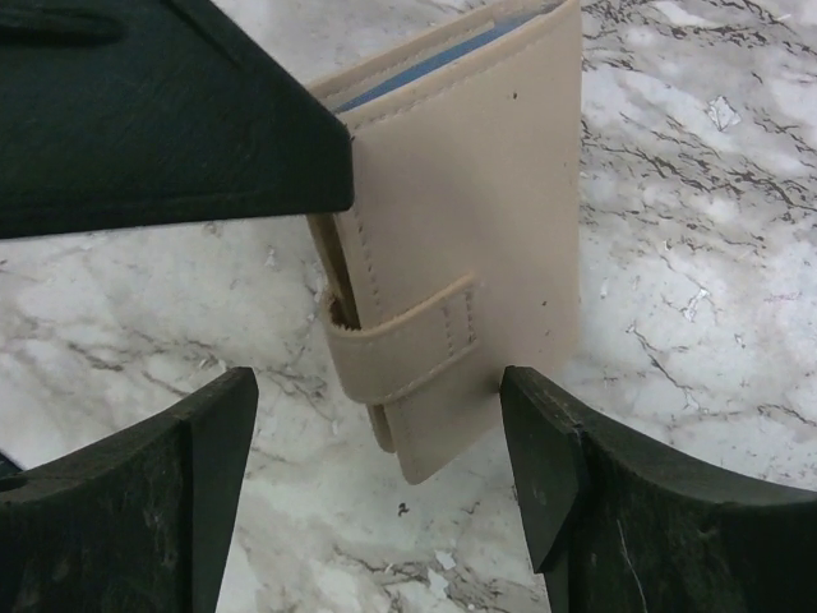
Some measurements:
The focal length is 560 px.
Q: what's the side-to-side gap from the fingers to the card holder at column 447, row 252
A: right by 1.6cm
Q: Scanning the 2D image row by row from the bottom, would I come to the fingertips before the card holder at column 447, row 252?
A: yes
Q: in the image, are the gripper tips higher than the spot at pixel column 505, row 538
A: yes
